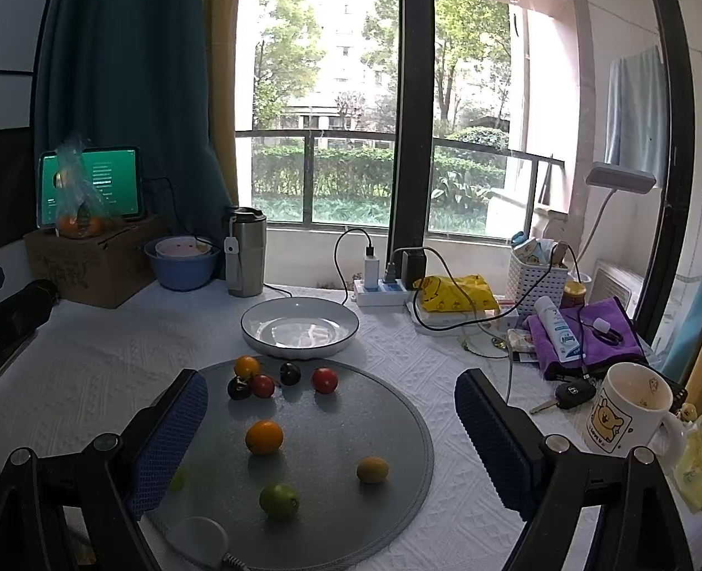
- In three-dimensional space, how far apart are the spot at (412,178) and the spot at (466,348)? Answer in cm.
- About 36.0 cm, straight-line.
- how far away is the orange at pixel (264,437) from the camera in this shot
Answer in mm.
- About 287 mm.
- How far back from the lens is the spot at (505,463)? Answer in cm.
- Close to 7.5 cm.
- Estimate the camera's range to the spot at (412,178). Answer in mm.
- 669 mm.
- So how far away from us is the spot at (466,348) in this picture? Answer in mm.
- It's 498 mm away.
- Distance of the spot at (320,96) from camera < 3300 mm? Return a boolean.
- True
